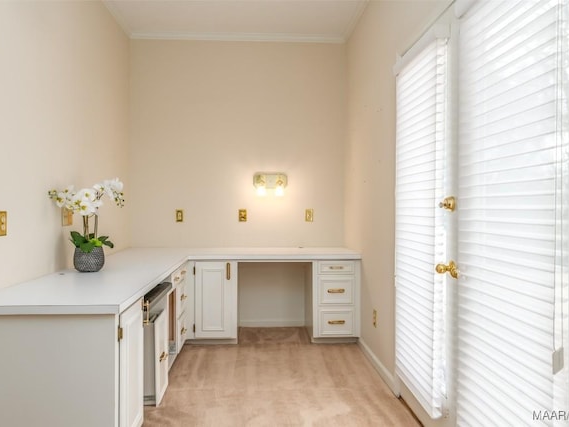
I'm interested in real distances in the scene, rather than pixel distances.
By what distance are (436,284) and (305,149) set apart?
2510 mm

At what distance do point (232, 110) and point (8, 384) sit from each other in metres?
3.13

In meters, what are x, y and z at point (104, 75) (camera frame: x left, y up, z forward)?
(1.47, 1.12, 3.42)

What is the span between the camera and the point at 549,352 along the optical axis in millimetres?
1237

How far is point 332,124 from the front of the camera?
4257 millimetres

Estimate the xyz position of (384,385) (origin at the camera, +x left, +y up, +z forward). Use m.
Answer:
(-0.66, -1.14, 2.82)

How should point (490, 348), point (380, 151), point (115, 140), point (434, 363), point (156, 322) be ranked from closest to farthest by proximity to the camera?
point (490, 348) < point (434, 363) < point (156, 322) < point (380, 151) < point (115, 140)

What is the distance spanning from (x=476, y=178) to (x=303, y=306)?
9.48 ft

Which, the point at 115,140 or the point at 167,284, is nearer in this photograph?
the point at 167,284

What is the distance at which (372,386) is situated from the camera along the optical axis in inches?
111

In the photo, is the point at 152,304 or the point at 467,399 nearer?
the point at 467,399

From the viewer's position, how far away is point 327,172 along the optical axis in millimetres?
4260

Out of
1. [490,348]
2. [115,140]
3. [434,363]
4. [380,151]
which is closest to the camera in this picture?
[490,348]

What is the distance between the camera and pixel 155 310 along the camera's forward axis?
2.41 meters

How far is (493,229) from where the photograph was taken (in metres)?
1.54

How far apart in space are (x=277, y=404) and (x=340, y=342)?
1.30m

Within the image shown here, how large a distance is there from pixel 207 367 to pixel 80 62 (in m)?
2.36

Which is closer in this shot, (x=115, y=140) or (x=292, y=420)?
(x=292, y=420)

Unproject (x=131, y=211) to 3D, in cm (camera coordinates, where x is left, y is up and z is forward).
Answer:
(150, 2, 411)

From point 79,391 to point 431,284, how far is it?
1593 mm

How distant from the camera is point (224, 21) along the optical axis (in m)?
3.84

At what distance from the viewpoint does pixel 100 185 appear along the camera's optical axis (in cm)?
258

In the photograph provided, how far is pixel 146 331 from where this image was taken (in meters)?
2.32
